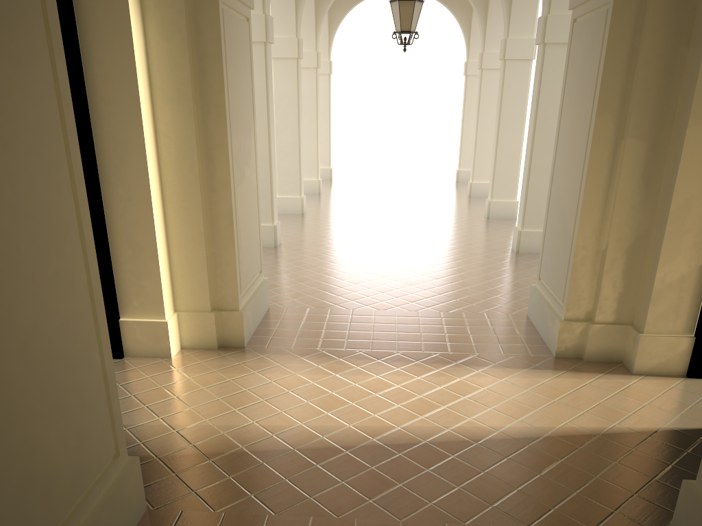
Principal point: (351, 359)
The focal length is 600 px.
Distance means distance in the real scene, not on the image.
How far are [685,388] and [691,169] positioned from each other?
6.90 feet

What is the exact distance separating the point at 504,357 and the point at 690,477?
8.11 ft

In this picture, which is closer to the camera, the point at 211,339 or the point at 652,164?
the point at 652,164

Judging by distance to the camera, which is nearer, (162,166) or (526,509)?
(526,509)

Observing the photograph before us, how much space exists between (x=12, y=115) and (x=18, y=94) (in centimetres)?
12

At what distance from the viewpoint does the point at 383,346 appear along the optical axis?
274 inches

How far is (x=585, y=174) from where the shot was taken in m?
6.01

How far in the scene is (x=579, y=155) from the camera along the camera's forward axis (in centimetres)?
622

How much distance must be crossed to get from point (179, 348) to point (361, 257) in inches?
199

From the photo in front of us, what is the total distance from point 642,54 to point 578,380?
10.1 feet

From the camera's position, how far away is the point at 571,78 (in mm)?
6595

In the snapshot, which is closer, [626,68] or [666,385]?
[626,68]

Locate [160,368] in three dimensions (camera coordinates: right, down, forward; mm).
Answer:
(-2007, 100, 6334)

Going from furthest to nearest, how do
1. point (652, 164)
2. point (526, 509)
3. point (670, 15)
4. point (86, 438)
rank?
1. point (652, 164)
2. point (670, 15)
3. point (526, 509)
4. point (86, 438)

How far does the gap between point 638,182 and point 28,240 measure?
5.45 metres

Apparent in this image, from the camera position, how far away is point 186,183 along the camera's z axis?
20.2 ft

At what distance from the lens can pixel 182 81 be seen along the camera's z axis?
5.79 meters

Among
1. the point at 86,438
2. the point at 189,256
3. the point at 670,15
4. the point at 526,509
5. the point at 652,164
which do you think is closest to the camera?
the point at 86,438

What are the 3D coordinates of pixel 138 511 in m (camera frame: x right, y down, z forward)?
(-1.41, 1.02, 4.00)

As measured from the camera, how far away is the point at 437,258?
10987 millimetres

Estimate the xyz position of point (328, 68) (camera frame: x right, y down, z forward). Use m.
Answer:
(-0.77, -10.08, 20.85)

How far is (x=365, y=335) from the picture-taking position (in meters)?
7.27

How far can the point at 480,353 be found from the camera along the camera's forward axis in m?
6.80
